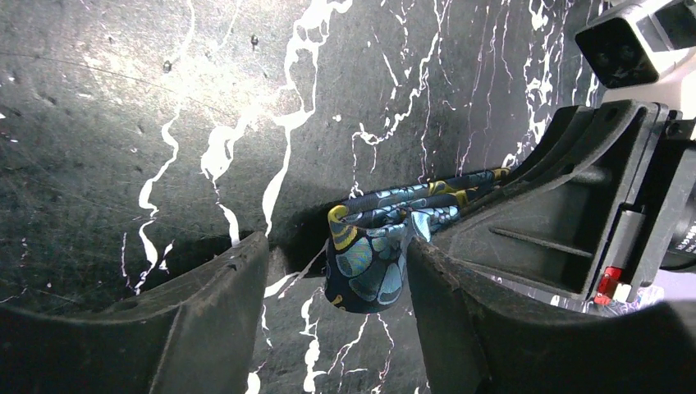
the fabric at [377, 221] separation from fingertips: 3.3 cm
